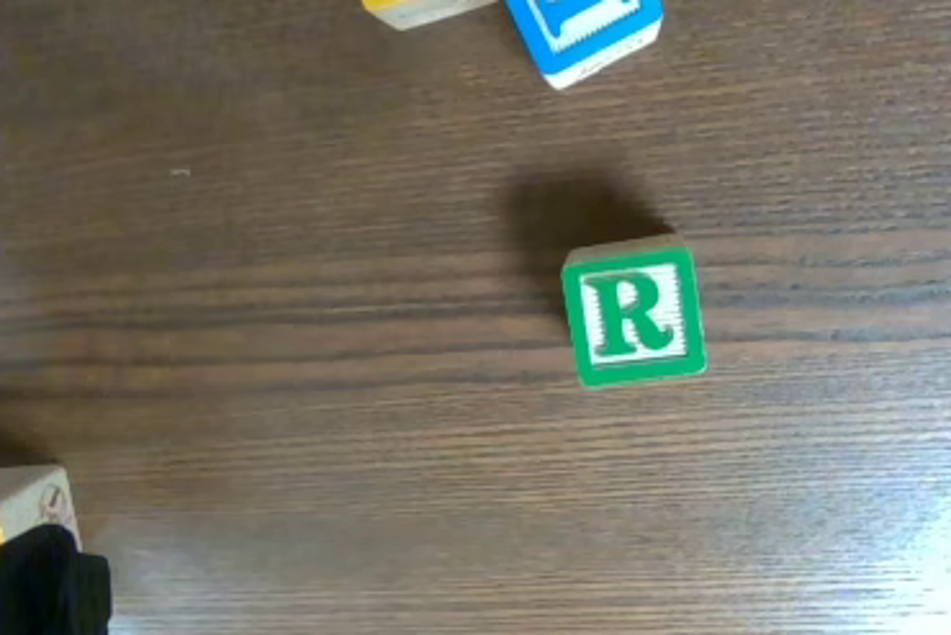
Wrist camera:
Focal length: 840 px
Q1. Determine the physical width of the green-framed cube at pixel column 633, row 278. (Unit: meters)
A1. 0.030 meters

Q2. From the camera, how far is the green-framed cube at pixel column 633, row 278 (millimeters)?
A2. Approximately 194 millimeters.

